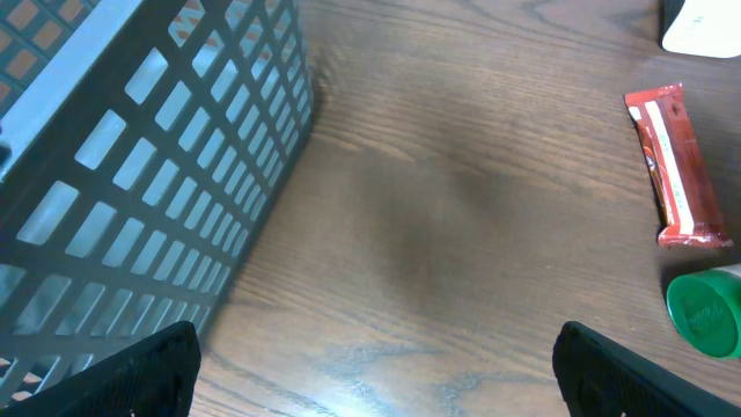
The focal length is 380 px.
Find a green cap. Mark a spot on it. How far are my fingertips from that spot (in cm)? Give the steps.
Where the fingertips would meet: at (369, 342), depth ≈ 9.5 cm
Green cap: at (703, 294), depth ≈ 29.1 cm
Ahead = object depth - fingertip depth = 29.1 - 9.5 = 19.6 cm
Right of the fingertips ≈ 25.9 cm
Down from the fingertips ≈ 3.3 cm
Total distance = √(ahead² + right² + down²) = √(19.6² + 25.9² + 3.3²) = 32.6 cm
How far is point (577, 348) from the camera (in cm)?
8.5
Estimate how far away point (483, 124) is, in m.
0.417
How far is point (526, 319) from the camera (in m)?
0.342
